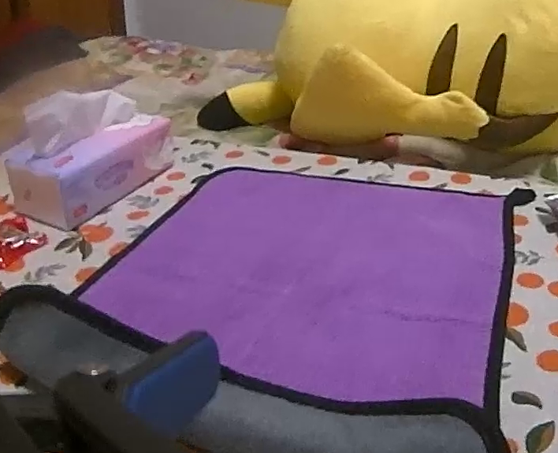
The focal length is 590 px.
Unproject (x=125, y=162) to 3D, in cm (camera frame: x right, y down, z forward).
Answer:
(-15.2, -6.0, 55.7)

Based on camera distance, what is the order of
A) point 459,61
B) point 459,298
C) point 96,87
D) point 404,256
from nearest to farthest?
point 459,298 → point 404,256 → point 459,61 → point 96,87

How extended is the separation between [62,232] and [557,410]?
42.7 cm

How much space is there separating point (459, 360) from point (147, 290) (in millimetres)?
224

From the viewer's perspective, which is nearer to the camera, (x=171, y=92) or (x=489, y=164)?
(x=489, y=164)

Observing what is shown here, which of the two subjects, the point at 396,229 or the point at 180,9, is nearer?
the point at 396,229

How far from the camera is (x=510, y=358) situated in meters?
0.33

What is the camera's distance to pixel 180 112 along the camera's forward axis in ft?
2.83

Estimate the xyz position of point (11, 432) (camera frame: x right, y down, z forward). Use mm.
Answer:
(-40, 29, 74)

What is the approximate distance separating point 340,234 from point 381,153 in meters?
0.22

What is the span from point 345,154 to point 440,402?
1.398ft

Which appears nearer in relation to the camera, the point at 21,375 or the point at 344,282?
the point at 21,375

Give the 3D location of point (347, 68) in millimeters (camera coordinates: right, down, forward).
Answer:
(66, -161, 577)

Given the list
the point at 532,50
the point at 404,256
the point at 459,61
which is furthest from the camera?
the point at 459,61

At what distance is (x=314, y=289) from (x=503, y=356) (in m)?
0.14

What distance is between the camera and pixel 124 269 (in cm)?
44.6

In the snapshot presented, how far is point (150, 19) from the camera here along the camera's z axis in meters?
2.05

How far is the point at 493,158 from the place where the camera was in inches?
25.50

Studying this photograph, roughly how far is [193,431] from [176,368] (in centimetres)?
19.4

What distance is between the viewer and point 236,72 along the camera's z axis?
1.01m

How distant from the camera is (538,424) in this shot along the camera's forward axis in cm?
27.9

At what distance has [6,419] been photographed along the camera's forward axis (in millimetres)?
77

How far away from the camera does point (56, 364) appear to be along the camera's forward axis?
318 mm
